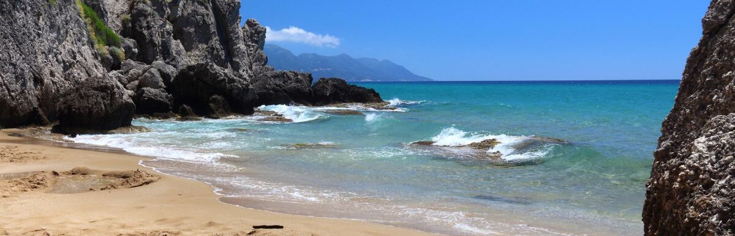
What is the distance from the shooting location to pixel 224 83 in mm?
28062

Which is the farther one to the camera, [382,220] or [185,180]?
[185,180]

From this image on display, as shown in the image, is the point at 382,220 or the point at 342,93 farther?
the point at 342,93

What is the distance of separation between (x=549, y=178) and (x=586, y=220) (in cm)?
386

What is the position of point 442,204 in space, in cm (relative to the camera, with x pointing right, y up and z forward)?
(115, -133, 855)

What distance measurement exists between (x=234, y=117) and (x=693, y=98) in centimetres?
2611

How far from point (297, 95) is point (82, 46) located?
854 inches

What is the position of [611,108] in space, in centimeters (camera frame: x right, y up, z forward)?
(1713, 64, 3900)

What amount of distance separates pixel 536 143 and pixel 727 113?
1294 cm

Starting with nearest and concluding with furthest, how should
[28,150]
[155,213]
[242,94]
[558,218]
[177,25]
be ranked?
[155,213] < [558,218] < [28,150] < [242,94] < [177,25]

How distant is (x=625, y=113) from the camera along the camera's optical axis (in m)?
33.8

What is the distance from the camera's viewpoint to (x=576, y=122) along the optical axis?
2784 centimetres

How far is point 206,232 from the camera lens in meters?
5.84

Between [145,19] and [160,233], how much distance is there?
1391 inches

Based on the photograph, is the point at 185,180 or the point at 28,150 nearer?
the point at 185,180

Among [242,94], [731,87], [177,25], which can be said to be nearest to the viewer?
[731,87]

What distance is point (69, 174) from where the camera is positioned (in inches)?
359

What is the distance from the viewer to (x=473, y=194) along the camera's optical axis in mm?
9609

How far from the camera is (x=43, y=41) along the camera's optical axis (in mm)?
17812

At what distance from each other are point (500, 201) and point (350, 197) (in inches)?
95.7

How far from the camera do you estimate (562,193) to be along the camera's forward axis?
991cm

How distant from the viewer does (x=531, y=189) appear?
10266 mm

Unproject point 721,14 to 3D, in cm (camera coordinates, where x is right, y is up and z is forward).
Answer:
(261, 76, 410)
